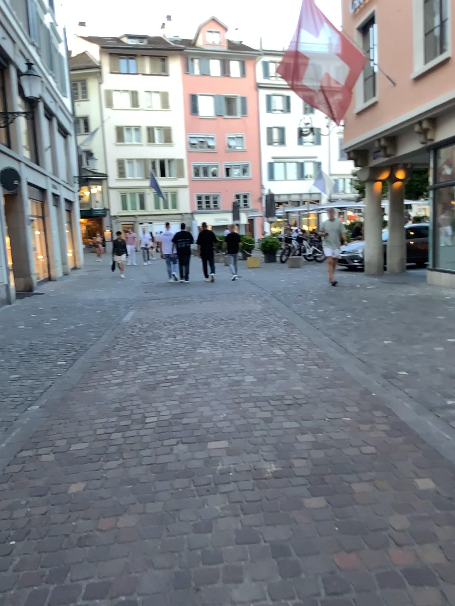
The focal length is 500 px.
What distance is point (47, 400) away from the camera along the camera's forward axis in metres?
4.21

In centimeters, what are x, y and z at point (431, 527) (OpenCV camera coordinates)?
(87, 98, 213)

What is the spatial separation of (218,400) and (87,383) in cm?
139

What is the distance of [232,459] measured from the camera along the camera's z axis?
9.43 ft

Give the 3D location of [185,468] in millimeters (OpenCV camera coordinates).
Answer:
(-232, 961, 2793)

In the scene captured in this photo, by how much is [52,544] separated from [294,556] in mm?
1034

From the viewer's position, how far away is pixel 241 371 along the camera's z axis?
4.61 meters

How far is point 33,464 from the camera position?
9.90 ft

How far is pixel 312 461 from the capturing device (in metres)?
2.79

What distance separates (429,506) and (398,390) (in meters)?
1.66

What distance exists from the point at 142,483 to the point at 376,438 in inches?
56.2

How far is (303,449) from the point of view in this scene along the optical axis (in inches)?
116

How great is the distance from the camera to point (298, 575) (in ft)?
6.12

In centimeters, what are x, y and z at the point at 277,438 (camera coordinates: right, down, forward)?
(32, 89, 313)

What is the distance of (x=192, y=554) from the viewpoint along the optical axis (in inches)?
80.1

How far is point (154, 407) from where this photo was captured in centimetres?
383
